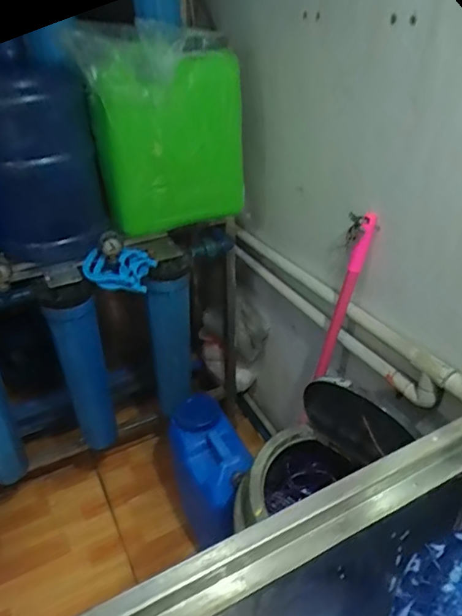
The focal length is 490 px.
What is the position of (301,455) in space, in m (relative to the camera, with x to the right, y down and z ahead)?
(0.157, 0.331, 1.102)

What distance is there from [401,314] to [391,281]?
0.243 ft

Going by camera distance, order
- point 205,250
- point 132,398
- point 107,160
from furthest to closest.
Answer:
point 132,398, point 205,250, point 107,160

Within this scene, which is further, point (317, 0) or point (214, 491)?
point (214, 491)

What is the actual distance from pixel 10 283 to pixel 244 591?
868mm

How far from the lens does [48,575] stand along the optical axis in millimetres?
1397

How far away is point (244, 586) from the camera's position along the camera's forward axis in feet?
1.74

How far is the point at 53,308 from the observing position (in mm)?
1132

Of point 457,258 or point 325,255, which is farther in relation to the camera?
point 325,255

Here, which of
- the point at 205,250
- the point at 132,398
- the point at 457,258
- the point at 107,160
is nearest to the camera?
the point at 457,258

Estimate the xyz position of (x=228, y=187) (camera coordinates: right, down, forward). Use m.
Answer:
(-0.006, -0.319, 1.299)

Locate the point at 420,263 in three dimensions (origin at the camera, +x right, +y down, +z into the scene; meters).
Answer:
(0.369, -0.086, 0.957)

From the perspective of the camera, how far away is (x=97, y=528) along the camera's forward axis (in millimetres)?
1506

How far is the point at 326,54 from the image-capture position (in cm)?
111.5

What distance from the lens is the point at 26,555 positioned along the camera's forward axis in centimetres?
143.9

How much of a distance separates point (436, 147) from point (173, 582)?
78.2cm

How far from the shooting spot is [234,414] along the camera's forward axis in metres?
1.83

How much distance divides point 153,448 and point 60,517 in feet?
1.21

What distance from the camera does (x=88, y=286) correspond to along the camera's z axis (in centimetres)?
113.9

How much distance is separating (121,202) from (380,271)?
0.63 meters

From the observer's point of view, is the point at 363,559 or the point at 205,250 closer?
the point at 363,559

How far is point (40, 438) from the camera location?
5.847 feet

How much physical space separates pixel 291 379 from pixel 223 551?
1171 millimetres
